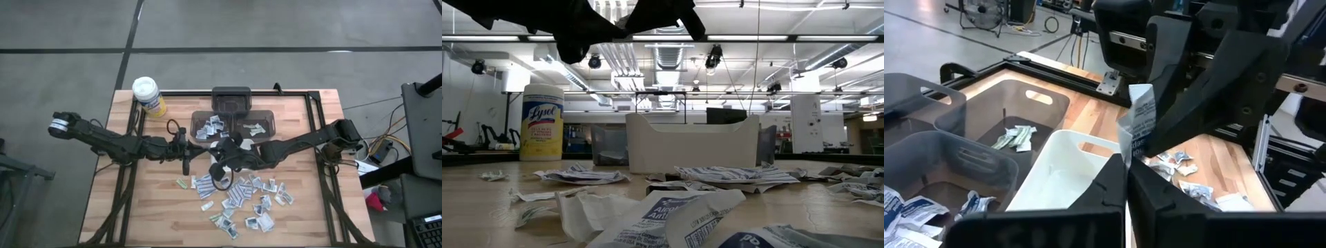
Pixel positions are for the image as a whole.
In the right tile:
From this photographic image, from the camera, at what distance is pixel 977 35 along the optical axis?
3200 mm

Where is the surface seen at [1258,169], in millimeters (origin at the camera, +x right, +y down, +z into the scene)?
(373, 107, 544)

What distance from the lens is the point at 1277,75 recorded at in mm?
110

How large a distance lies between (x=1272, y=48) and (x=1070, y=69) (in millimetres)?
723

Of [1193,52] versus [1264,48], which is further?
[1193,52]

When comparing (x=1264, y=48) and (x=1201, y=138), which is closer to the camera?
(x=1264, y=48)

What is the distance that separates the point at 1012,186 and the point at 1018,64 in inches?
20.24

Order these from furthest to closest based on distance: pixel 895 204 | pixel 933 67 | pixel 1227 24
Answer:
pixel 933 67 > pixel 895 204 > pixel 1227 24

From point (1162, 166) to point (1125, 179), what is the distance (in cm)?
39.5

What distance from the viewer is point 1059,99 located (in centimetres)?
44.7

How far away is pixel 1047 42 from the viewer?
3645mm

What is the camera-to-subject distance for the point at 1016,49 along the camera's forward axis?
312.4 centimetres

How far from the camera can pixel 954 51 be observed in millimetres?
2603

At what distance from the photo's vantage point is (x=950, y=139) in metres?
0.29

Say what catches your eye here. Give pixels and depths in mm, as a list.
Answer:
- white tray [1065, 165]: 373 mm

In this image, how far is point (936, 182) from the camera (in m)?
0.31

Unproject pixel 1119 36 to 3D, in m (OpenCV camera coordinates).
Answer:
(0.010, -0.072, 0.180)

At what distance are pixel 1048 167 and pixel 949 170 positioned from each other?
137mm
